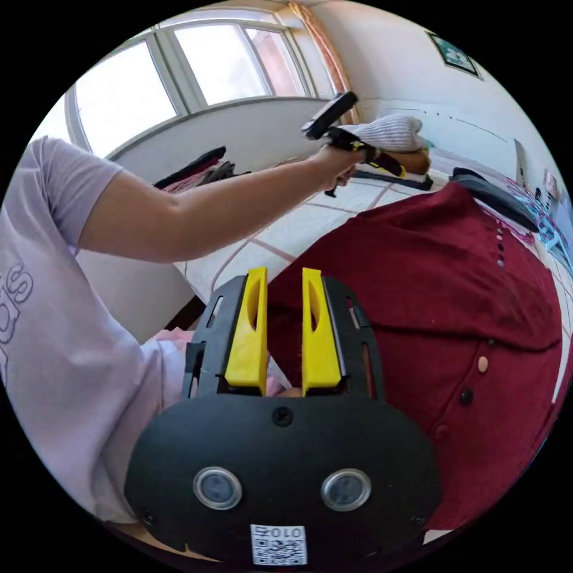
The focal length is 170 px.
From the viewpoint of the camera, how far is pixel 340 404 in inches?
1.85

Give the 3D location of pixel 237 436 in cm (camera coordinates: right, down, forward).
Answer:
(-1.5, 4.4, 3.9)

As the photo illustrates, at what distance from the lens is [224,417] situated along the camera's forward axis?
0.142ft

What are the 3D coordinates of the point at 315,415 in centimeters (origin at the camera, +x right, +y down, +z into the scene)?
(1.0, 3.9, 4.5)

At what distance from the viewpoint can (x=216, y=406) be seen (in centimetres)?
4.6

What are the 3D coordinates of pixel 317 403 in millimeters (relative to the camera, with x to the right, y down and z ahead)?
(11, 37, 48)

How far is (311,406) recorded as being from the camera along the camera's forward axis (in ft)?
0.154

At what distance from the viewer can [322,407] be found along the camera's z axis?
4.6 centimetres

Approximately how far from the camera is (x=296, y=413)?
0.045 meters

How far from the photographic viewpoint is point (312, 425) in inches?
1.66

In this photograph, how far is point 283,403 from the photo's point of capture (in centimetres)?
4.8

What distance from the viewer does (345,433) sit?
0.129 ft
